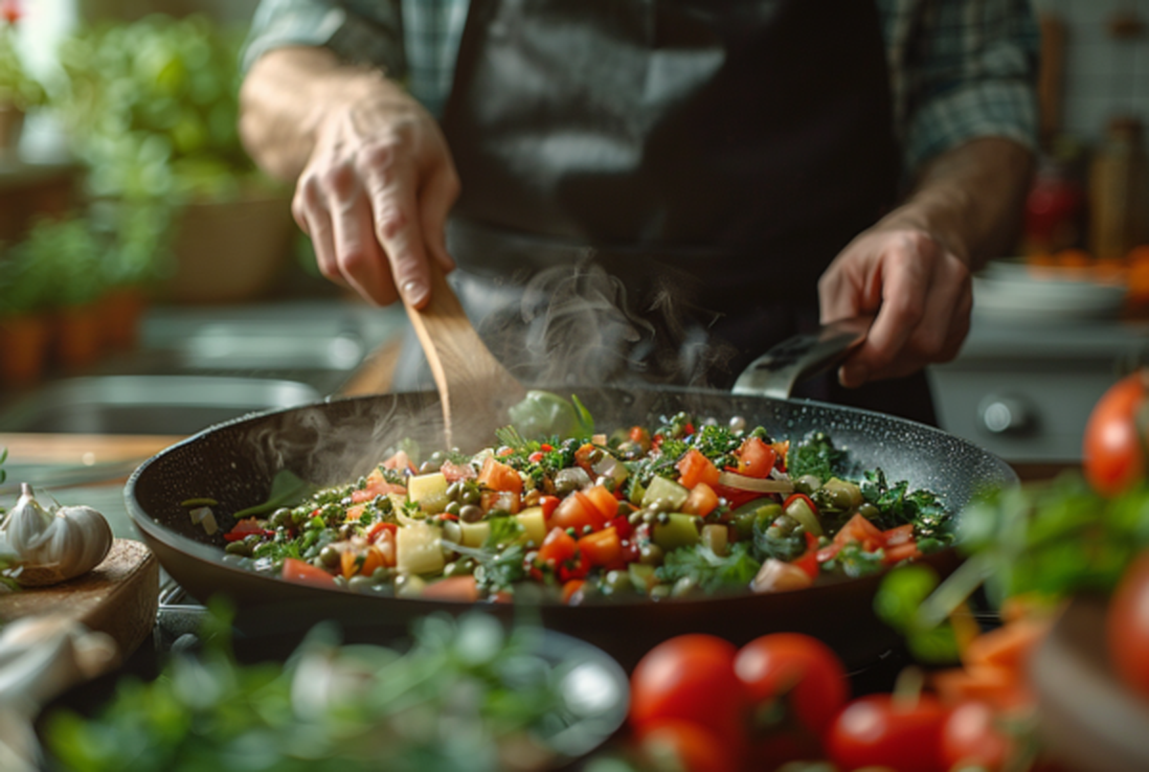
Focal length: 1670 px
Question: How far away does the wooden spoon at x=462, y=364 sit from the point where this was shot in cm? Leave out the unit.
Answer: 72.1

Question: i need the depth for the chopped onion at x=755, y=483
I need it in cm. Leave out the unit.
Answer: 62.8

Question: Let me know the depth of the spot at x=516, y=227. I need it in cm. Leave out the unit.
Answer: 89.9

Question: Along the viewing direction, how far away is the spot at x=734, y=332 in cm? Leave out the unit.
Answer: 85.3

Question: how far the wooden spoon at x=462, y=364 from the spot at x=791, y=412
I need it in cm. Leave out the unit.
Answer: 14.3

